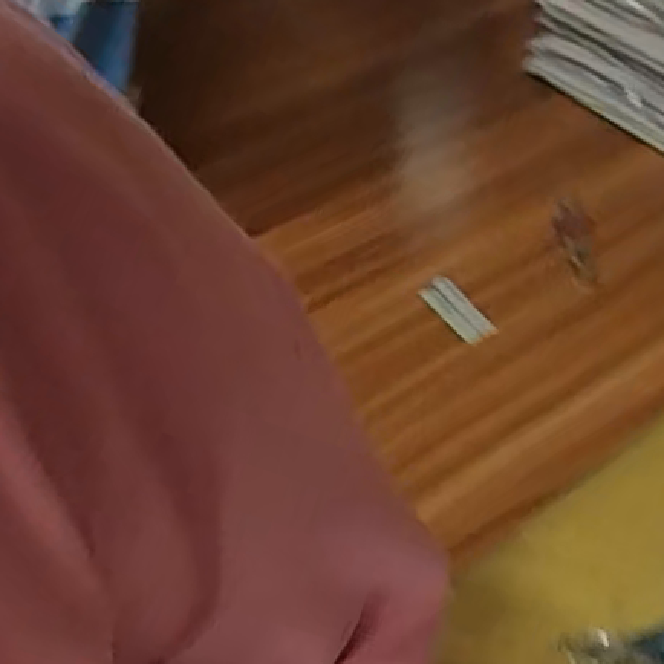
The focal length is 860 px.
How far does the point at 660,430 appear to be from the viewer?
564 millimetres

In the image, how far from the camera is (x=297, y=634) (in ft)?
0.84

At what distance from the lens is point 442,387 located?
1.972 ft

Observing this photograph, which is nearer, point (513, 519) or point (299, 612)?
point (299, 612)

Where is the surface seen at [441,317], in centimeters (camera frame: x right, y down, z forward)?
(8.4, -1.0, 64.3)

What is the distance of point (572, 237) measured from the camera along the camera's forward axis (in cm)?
67.6

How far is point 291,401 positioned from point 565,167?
0.63 meters

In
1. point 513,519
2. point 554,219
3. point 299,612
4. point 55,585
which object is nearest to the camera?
point 55,585

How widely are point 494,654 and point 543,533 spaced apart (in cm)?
8.2

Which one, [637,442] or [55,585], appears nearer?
[55,585]

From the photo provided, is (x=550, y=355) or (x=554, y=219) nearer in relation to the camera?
(x=550, y=355)

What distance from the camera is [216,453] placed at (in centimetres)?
17.7

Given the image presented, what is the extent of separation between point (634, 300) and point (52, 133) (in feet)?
1.87

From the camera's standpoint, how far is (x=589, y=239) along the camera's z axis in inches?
26.61

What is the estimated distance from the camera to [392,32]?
95.5 cm

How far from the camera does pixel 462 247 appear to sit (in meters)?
0.70

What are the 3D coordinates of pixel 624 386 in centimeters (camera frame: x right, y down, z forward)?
(20.7, 3.9, 58.8)

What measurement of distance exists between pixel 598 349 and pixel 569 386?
4.1 cm

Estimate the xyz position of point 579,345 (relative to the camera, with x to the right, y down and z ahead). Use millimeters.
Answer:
(182, 10, 615)

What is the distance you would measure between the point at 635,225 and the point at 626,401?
0.18m

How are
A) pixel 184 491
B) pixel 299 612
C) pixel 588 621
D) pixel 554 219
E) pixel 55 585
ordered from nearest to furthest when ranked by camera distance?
1. pixel 55 585
2. pixel 184 491
3. pixel 299 612
4. pixel 588 621
5. pixel 554 219

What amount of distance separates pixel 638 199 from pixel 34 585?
2.191 feet

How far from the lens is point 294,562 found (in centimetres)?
22.9
